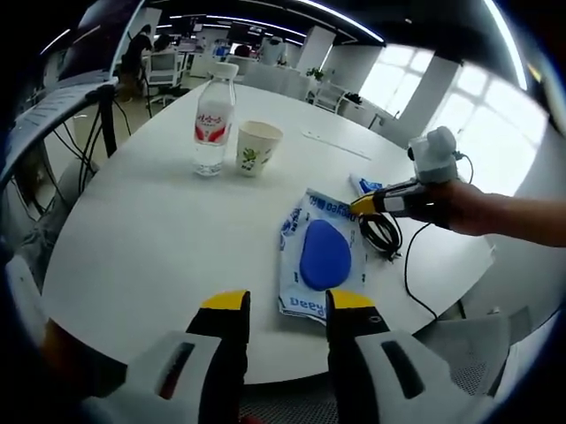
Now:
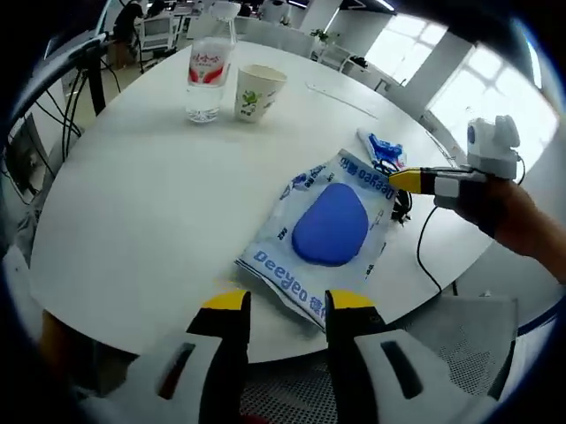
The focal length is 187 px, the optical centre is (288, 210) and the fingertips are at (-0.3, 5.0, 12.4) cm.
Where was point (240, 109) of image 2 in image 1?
[240, 164]
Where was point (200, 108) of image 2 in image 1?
[205, 162]
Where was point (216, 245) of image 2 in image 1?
[224, 284]
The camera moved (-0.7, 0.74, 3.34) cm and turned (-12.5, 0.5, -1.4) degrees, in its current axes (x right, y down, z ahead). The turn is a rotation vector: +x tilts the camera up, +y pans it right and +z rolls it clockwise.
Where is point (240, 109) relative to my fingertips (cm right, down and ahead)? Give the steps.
In image 1: (240, 164)
Lens distortion: too large to triangulate
Depth by eye ≈ 24.0 cm
Right of the camera ≈ -7.2 cm
Down from the camera ≈ -15.0 cm
From the fingertips = (right, down, depth) − fingertips = (-7.2, -15.0, 24.0) − (-0.3, 5.0, 12.4) = (-6.9, -20.0, 11.6) cm
If I closed now, would that point be between the fingertips? no
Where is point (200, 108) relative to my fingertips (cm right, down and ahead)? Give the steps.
In image 1: (205, 162)
Lens distortion: too large to triangulate
Depth by eye ≈ 20.4 cm
Right of the camera ≈ -11.9 cm
Down from the camera ≈ -13.9 cm
From the fingertips = (right, down, depth) − fingertips = (-11.9, -13.9, 20.4) − (-0.3, 5.0, 12.4) = (-11.6, -18.9, 8.0) cm
If I closed now, would that point be between the fingertips? no
